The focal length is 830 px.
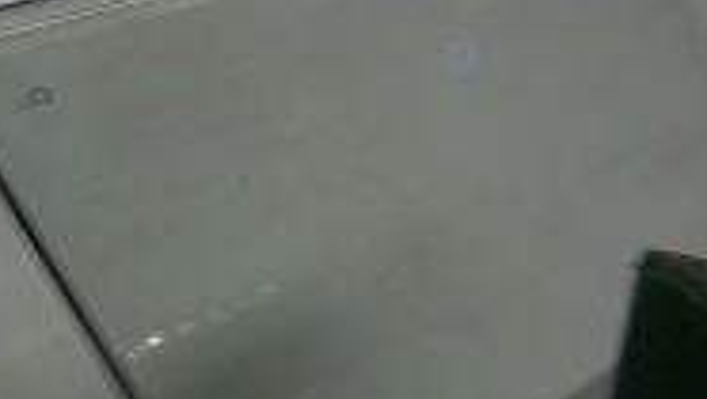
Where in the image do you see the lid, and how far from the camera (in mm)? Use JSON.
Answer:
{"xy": [465, 305], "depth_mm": 155}

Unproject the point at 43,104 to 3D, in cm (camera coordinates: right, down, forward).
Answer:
(-5.1, -1.6, 13.2)

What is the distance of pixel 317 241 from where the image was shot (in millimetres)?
146

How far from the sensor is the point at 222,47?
0.503 feet

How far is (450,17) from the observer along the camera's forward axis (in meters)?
0.185

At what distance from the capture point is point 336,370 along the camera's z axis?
0.137 m

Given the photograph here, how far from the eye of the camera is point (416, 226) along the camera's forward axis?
15.8cm

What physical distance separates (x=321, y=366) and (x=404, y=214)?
3.6 centimetres

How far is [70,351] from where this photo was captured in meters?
0.117

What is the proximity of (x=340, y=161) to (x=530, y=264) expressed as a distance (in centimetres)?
4.3

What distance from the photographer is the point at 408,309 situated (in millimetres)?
149

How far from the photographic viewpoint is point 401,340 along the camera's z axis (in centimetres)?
14.6

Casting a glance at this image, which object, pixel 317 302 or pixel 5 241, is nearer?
pixel 5 241

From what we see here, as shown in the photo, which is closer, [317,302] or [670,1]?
[317,302]

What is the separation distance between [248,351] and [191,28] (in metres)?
0.061

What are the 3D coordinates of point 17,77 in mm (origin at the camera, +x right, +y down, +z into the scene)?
(-56, -20, 131)

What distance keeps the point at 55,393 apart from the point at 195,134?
5.2 centimetres

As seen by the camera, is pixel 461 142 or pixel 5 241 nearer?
pixel 5 241
